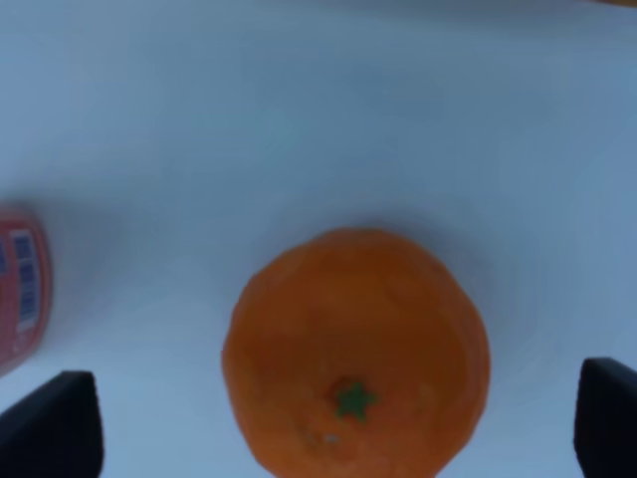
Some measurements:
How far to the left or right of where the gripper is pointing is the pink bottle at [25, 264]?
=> Roughly 9.2 cm left.
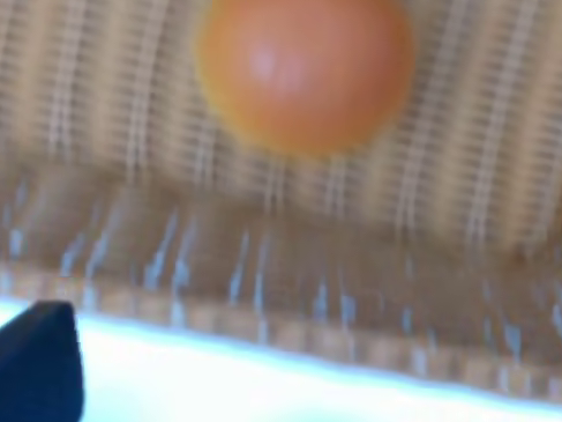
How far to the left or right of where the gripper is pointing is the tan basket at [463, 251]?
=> Roughly 4.5 cm right.
